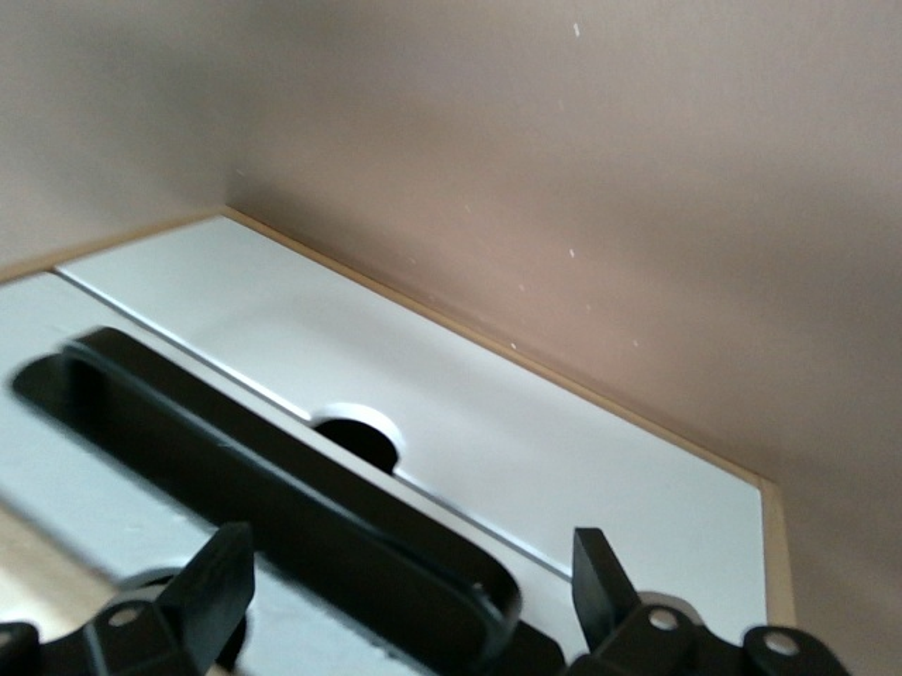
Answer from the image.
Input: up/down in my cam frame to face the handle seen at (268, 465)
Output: up
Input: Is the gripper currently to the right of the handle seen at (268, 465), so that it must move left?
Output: yep
